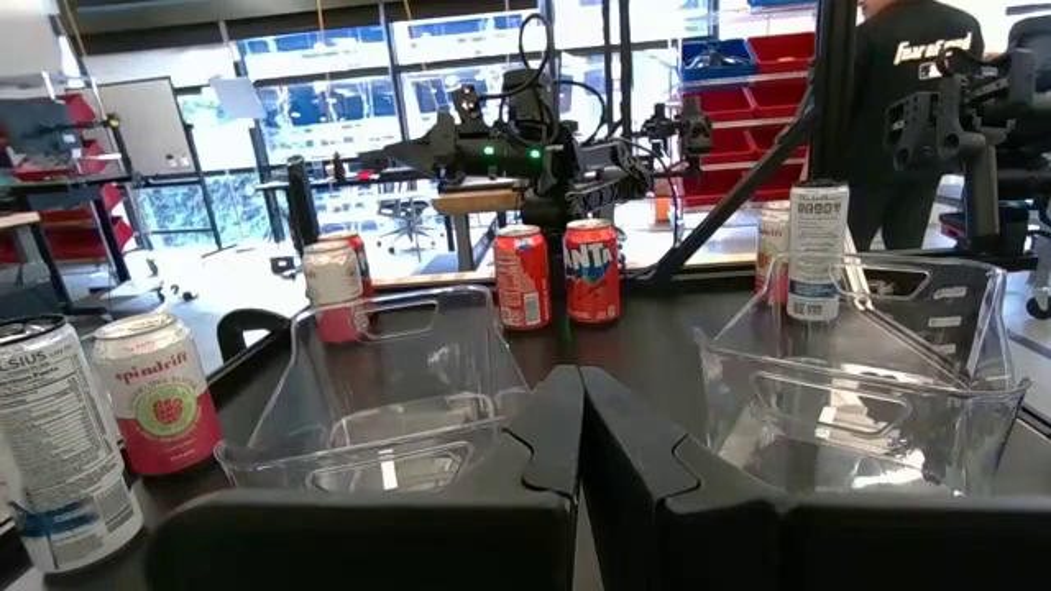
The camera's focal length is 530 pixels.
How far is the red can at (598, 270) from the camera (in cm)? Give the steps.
True size ≈ 6.4 cm
Edges: (566, 272), (618, 269)
Apparent size = √((618 - 566)² + (272 - 269)²) = 52 px
Depth = focal length × true size / apparent size = 530 × 6.4 / 52 = 65.2 cm
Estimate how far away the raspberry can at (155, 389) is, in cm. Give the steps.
True size ≈ 12.8 cm
Edges: (132, 318), (182, 469)
Apparent size = √((182 - 132)² + (469 - 318)²) = 159 px
Depth = focal length × true size / apparent size = 530 × 12.8 / 159 = 42.7 cm
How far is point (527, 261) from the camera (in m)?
0.628
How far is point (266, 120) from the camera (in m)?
4.096
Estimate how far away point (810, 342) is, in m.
0.534
